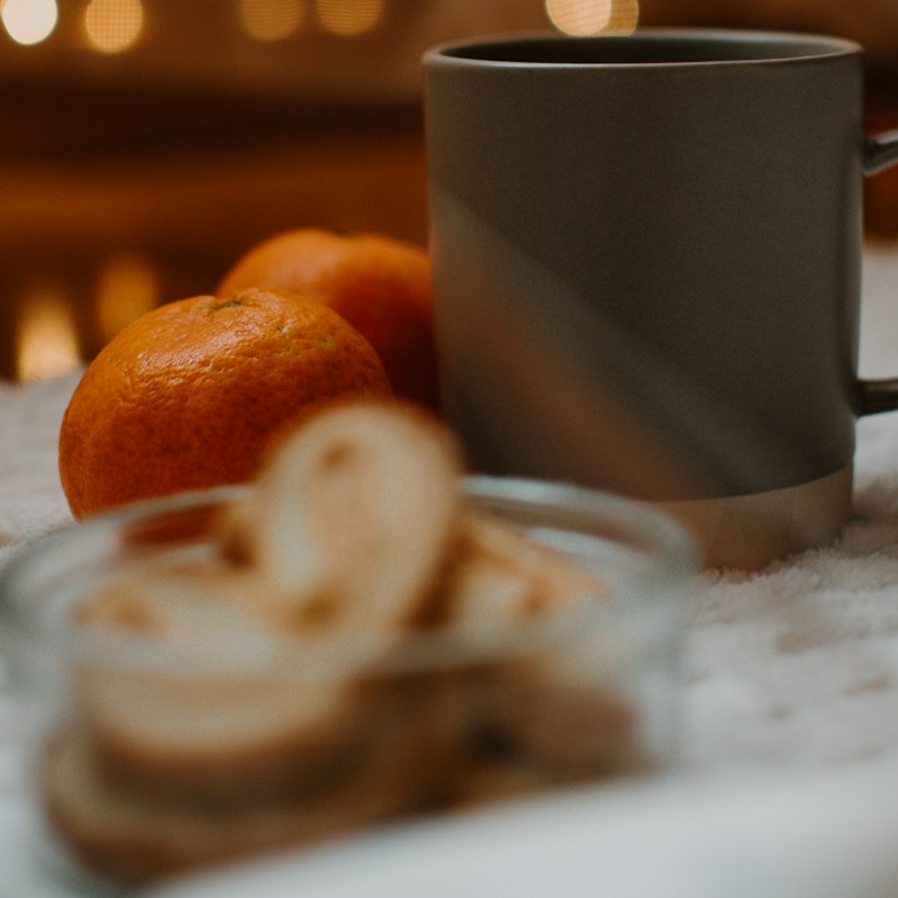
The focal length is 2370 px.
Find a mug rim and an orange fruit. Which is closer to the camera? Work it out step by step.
Mug rim: at (610, 59), depth ≈ 52.7 cm
Orange fruit: at (205, 394), depth ≈ 45.5 cm
Comparison: 45.5 < 52.7
Answer: orange fruit
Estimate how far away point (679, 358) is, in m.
0.456
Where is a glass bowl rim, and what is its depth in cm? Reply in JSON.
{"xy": [368, 649], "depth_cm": 32.3}
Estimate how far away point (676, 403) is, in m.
0.456
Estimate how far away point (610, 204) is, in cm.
45.5
